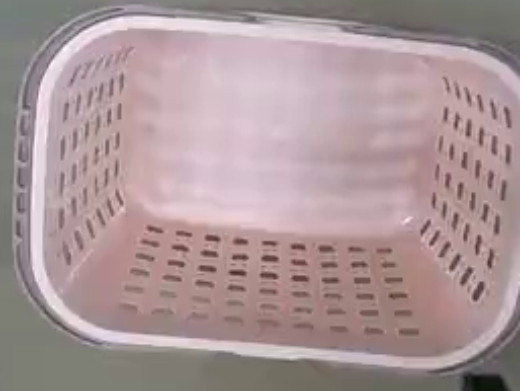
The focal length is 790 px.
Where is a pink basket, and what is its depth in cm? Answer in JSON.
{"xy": [247, 185], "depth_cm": 61.3}
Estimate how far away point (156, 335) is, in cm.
46.4
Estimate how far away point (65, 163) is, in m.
0.474
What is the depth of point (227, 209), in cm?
61.7
